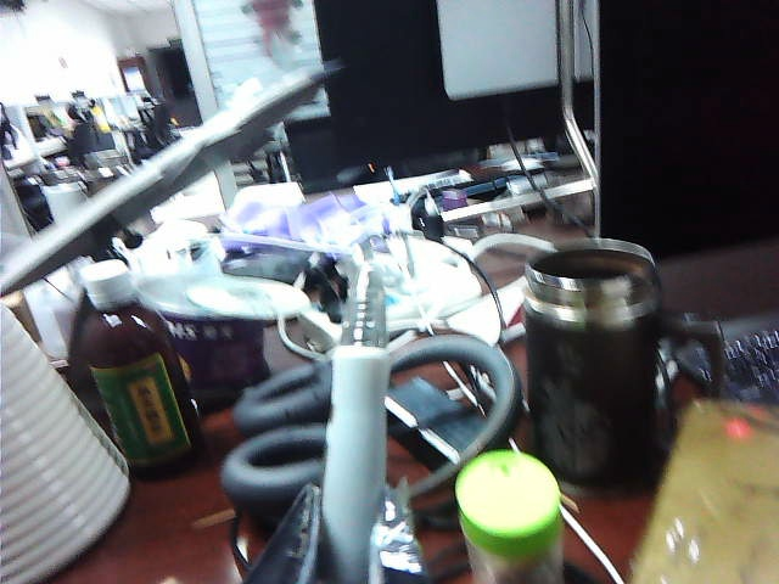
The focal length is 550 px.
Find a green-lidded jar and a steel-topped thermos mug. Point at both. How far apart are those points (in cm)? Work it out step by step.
Green-lidded jar: at (511, 517), depth ≈ 26.2 cm
Steel-topped thermos mug: at (590, 358), depth ≈ 32.9 cm
Difference across the image ≈ 9.0 cm
Depth difference = 32.9 - 26.2 = 6.7 cm
Total distance = √(difference across the image² + depth difference²) = √(9.0² + 6.7²) = 11.2 cm
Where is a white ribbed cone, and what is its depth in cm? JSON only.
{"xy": [49, 467], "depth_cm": 37.5}
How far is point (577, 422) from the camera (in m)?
0.349
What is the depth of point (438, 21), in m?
0.804
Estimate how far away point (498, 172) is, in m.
1.139
